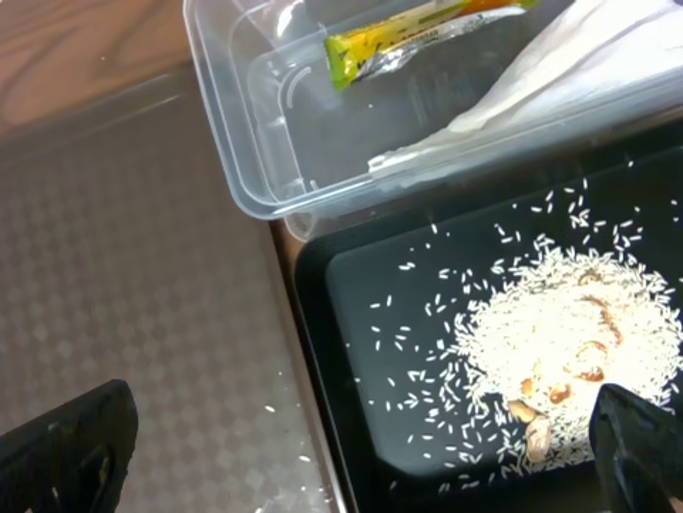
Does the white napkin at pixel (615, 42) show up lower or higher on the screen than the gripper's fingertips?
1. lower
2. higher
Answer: 2
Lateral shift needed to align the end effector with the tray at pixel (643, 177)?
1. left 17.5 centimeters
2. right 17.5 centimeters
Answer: 2
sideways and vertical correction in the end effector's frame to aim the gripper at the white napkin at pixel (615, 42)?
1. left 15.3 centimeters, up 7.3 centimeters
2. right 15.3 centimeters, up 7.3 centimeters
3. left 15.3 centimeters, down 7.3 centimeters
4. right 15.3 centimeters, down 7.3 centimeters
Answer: 2
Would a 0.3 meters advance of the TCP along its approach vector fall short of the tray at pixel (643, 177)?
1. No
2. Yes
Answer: 1
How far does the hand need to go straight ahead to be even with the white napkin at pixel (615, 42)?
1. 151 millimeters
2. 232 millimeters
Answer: 2
